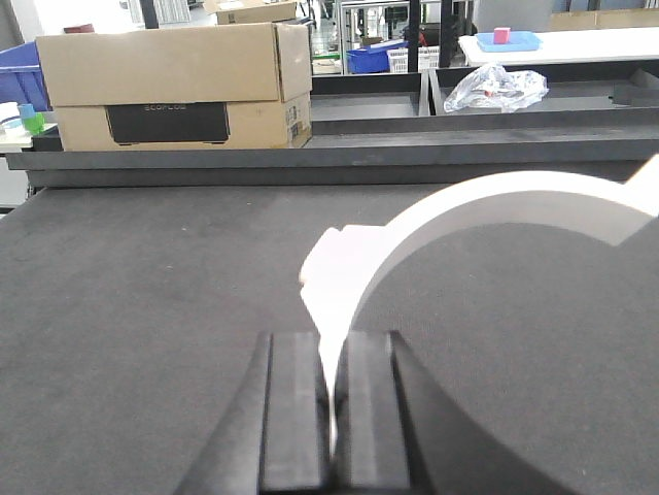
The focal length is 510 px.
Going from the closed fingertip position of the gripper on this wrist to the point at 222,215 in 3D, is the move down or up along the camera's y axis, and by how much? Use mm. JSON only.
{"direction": "up", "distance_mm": 59}

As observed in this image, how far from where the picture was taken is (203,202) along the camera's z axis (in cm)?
99.1

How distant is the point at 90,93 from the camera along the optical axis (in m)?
1.023

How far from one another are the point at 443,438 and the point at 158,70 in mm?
1023

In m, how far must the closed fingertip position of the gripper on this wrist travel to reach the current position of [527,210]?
0.087

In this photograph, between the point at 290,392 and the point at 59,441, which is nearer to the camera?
the point at 290,392

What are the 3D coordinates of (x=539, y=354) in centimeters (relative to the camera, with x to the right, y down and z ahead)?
(22.8, 13.6, 56.6)

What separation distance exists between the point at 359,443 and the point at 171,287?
2.324ft

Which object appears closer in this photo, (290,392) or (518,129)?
(290,392)

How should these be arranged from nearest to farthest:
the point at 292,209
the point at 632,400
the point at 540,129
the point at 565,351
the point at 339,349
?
1. the point at 339,349
2. the point at 632,400
3. the point at 565,351
4. the point at 292,209
5. the point at 540,129

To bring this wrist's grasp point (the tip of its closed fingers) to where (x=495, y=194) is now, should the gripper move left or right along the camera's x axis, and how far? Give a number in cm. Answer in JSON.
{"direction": "right", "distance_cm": 5.1}

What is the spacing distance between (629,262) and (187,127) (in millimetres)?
806

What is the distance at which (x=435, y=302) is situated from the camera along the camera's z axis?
2.165 ft

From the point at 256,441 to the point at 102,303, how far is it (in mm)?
716

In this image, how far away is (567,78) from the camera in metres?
1.873

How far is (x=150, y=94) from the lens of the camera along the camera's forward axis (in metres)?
1.004

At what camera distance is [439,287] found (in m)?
0.687

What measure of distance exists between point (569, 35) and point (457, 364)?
222.9 cm

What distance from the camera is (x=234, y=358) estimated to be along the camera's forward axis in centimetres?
60.2

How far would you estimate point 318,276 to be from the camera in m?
0.164

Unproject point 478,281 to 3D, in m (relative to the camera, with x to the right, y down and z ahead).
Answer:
(0.198, 0.068, 0.693)

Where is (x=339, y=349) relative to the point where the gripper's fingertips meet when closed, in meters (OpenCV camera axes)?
(0.002, -0.001, 0.003)

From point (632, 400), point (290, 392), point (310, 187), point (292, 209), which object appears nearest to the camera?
point (290, 392)

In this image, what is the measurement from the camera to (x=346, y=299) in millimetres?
142

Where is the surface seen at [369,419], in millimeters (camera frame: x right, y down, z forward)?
(6, 30, 83)

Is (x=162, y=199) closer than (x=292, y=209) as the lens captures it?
No

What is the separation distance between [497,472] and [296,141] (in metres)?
1.034
